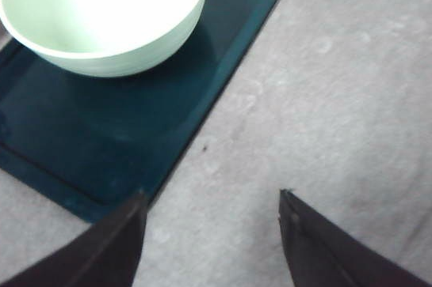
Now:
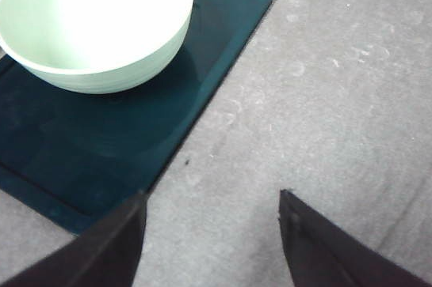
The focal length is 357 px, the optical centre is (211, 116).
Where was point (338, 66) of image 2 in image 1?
[368, 40]
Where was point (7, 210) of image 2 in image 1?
[23, 199]
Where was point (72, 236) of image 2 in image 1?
[89, 226]
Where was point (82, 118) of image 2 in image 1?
[95, 103]
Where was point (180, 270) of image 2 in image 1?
[200, 261]
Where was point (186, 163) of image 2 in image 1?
[205, 149]
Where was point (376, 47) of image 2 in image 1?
[411, 19]
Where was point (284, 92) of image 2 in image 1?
[309, 70]
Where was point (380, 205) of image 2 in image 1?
[413, 194]
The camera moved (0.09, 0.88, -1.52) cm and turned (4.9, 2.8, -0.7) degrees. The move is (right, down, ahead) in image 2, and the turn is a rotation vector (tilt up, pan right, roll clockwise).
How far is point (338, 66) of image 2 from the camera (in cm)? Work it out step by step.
Same point in image 1: (368, 40)
Lens distortion: small
Corrected for the turn = (368, 40) rotated by (-4.9, -2.8, 0.7) degrees = (346, 74)
Shift in x = 346 - 338 = 8 px, too small to triangulate
Depth ≈ 28.5 cm
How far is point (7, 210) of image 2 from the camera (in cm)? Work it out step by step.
Same point in image 1: (23, 199)
Lens distortion: small
Corrected for the turn = (23, 199) rotated by (-4.9, -2.8, 0.7) degrees = (-6, 232)
Shift in y = 232 - 210 = 22 px
Pixels from centre = 232 - 116 = 116 px
Depth = (focal length * move down - pixels from centre * move ahead) / shift = (357 * 0.88 - 116 * (-1.52)) / 22 = (314.16 - (-176.32)) / 22 = 490.48 / 22 = 22.3 cm
